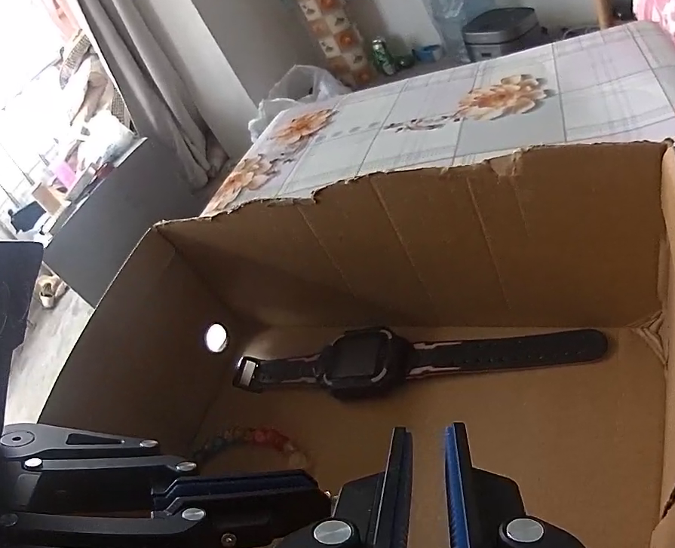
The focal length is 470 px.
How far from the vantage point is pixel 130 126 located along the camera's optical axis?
67.83 inches

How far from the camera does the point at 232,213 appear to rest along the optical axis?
0.250 meters

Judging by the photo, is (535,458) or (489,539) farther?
(535,458)

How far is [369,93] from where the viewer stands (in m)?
0.598

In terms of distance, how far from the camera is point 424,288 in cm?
23.9

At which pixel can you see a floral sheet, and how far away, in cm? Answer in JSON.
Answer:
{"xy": [491, 83], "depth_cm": 47.1}

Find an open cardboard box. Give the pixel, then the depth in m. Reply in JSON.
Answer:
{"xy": [453, 234], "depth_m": 0.203}

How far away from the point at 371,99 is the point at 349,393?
43.6 centimetres

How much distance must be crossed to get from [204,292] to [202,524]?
221 millimetres

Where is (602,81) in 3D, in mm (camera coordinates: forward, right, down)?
(369, 244, -197)

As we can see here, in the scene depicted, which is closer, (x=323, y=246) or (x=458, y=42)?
(x=323, y=246)

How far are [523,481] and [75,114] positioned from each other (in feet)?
7.133

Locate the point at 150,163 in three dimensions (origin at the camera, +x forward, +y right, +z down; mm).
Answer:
(1536, -678, -402)

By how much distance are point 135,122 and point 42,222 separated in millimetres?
546

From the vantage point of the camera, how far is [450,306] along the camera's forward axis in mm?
242

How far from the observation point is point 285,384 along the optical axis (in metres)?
0.287

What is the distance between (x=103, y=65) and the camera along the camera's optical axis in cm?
157.0

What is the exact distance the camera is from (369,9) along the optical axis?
182.4 cm

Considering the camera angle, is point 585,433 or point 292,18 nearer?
point 585,433
